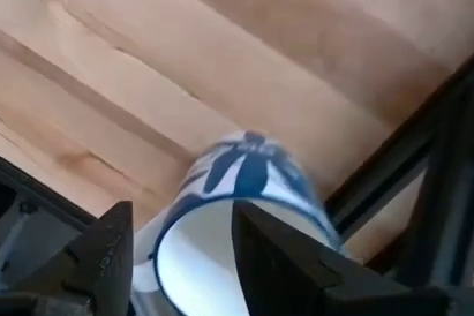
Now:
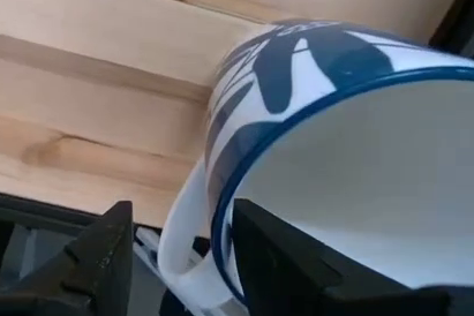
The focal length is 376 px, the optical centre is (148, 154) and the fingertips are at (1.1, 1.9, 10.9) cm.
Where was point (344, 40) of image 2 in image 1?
[259, 168]
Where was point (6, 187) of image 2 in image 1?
[37, 174]
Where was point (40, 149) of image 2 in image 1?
[72, 158]
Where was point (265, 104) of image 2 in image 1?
[204, 186]
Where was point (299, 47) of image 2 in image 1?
[238, 161]
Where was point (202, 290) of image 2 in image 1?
[142, 279]
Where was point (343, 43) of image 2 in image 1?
[257, 170]
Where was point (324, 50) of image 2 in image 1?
[246, 170]
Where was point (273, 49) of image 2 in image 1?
[229, 154]
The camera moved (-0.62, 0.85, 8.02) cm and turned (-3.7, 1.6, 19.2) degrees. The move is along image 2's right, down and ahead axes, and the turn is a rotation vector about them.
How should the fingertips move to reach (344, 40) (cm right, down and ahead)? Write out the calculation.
Same point in image 1: (259, 168)
Lens distortion: small
Without the rotation = (259, 168) rotated by (3.7, -1.6, -19.2) degrees = (243, 109)
Disparity in x = 243 - 344 = -101 px
Pixels from centre = 243 - 148 = 95 px
Depth = (focal length * move right - pixels from centre * move ahead) / disparity = (376 * (-0.62) - 95 * 8.02) / (-101) = (-233.12 - 761.9) / (-101) = -995.02 / (-101) = 9.9 cm
Right of the camera = (x - centre x) * depth / focal length = (344 - 148) * 9.9 / 376 = 5.2 cm
Down from the camera = (y - centre y) * depth / focal length = (40 - 154) * 9.9 / 376 = -3.0 cm
Offset = (right, down, depth) - fingertips = (5.2, -3.0, 9.9) - (1.1, 1.9, 10.9) = (4.1, -4.9, -1.0) cm
Is that point where the fingertips would close? no
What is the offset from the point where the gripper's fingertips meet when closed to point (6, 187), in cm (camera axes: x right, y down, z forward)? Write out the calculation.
Same point in image 1: (37, 174)
Lens distortion: small
Without the rotation = (37, 174) rotated by (3.7, -1.6, -19.2) degrees = (35, 187)
Disparity in x = 35 - 6 = 29 px
Pixels from centre = 35 - 148 = -113 px
Depth = (focal length * move right - pixels from centre * move ahead) / disparity = (376 * (-0.62) - (-113) * 8.02) / 29 = (-233.12 - (-906.26)) / 29 = 673.14 / 29 = 23.2 cm
Right of the camera: about -8.9 cm
Down from the camera: about 2.1 cm
Offset = (right, down, depth) - fingertips = (-8.9, 2.1, 23.2) - (1.1, 1.9, 10.9) = (-10.0, 0.2, 12.3) cm
Is that point where the fingertips would close? no
